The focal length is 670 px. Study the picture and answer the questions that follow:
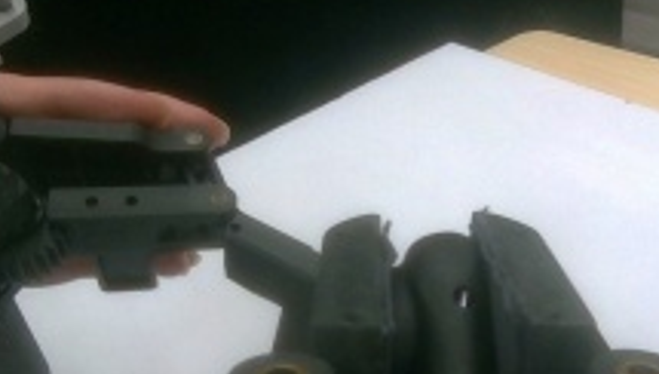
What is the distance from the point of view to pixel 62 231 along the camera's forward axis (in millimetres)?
178

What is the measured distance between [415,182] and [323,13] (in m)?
0.780

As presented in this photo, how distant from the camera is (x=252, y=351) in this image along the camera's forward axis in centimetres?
34.0

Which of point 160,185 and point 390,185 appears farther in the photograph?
point 390,185

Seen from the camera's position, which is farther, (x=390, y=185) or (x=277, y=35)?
(x=277, y=35)

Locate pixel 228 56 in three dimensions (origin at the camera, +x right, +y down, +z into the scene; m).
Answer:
(-0.159, -0.206, 1.088)

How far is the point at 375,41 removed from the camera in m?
1.221

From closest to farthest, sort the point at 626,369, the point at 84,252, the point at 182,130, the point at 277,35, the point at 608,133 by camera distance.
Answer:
the point at 626,369
the point at 84,252
the point at 182,130
the point at 608,133
the point at 277,35

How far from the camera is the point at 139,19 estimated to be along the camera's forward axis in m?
1.001

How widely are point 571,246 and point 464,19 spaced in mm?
1027

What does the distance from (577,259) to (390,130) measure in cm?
19.7

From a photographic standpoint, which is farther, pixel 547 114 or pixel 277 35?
pixel 277 35

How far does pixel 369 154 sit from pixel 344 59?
0.755 meters

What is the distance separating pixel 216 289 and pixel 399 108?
0.703 feet

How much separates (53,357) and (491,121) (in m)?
0.320

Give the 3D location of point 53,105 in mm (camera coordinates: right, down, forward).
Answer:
(-86, -25, 216)

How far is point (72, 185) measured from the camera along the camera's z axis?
0.643 feet

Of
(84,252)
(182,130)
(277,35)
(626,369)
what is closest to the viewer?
(626,369)

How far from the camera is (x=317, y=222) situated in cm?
42.3

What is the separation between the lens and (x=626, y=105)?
0.448 metres

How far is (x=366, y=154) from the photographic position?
1.557ft

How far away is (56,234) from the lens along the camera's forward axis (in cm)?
17.9

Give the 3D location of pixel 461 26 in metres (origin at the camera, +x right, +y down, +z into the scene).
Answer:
(0.257, -0.311, 1.300)
